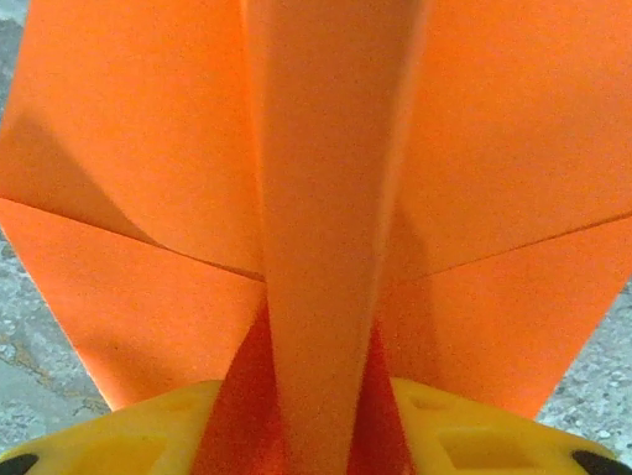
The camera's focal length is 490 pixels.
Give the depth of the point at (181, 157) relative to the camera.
8.3 centimetres.
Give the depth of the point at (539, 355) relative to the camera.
9.0 centimetres.
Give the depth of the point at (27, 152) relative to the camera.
8.1 centimetres.
